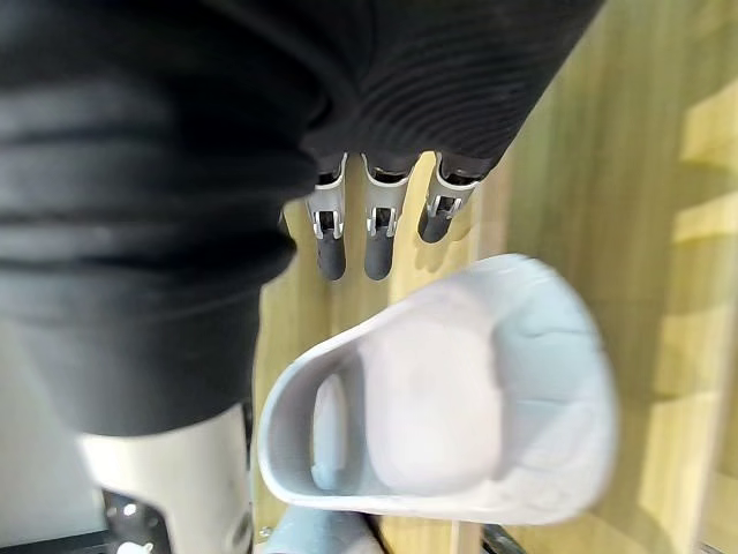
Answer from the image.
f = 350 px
### How far does the camera sit from the grey slipper at (461, 394)? Reply in plain English.
By my estimate, the grey slipper at (461, 394) is 5.6in from the camera.

### How far does the camera sit from point (519, 87)? Reply in plain English.
By my estimate, point (519, 87) is 2.5in from the camera.

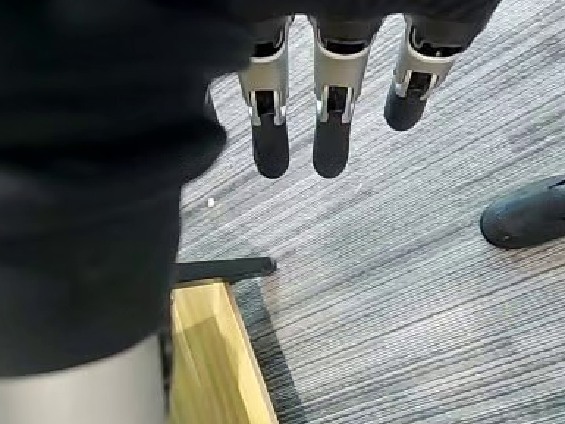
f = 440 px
### How far does the camera sit from the grey carpet at (511, 46)? Reply in plain English.
By my estimate, the grey carpet at (511, 46) is 20.0in from the camera.

### How far does the camera sit from point (163, 367)? Reply in plain English.
By my estimate, point (163, 367) is 2.7in from the camera.

